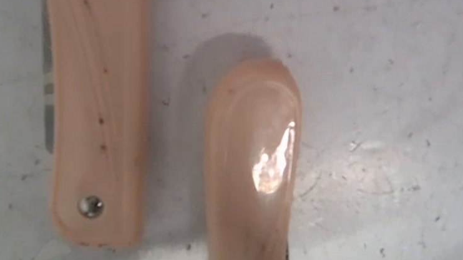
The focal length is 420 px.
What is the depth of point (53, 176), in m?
0.091
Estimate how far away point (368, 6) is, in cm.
9.6
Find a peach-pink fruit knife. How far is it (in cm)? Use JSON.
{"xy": [251, 220], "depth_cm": 10.0}
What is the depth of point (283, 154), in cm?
9.5
